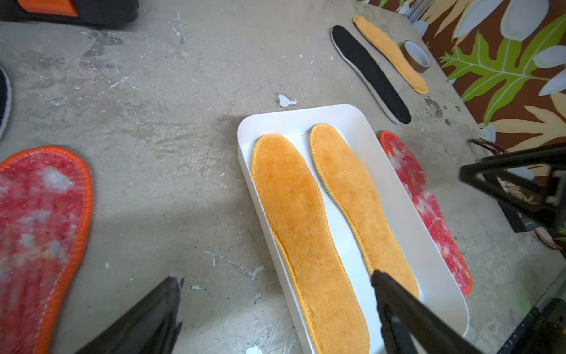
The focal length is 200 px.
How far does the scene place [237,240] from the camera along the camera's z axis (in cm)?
19.3

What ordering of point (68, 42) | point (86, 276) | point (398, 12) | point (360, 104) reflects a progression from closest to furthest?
point (86, 276)
point (68, 42)
point (360, 104)
point (398, 12)

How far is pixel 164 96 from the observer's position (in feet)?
0.732

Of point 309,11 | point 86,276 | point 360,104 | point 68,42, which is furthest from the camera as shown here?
point 309,11

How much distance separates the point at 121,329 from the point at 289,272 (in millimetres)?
146

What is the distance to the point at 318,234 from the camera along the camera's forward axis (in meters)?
0.209

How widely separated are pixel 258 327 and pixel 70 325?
0.438 ft

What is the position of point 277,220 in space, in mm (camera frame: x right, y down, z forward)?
(-3, 44, 199)

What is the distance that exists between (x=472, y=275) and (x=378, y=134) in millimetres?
242

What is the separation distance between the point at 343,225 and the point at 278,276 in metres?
0.099

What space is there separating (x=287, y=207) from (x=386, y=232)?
0.444 ft

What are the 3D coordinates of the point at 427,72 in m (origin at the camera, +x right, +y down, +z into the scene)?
(0.383, -0.247, 0.517)

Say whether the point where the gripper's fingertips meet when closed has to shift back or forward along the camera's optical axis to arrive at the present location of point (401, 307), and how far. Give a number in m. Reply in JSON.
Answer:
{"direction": "back", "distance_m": 0.019}

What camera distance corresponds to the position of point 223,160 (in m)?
0.219

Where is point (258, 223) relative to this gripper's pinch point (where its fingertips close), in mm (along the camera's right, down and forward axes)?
(-23, -2, 111)

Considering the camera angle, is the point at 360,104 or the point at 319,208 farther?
the point at 360,104

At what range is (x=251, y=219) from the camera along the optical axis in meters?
0.205

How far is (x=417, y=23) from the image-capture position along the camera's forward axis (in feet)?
2.217

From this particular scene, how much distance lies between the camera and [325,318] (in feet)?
0.600

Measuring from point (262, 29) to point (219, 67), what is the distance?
127mm

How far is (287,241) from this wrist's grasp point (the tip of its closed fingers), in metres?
0.101

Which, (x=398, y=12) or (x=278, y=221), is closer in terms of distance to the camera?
(x=278, y=221)

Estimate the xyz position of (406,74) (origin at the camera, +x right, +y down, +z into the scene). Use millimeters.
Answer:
(286, -212, 453)

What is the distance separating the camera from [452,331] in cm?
6.2

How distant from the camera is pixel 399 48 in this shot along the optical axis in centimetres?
51.3

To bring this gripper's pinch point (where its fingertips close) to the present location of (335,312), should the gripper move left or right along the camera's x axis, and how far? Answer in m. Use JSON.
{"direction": "right", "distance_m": 0.052}
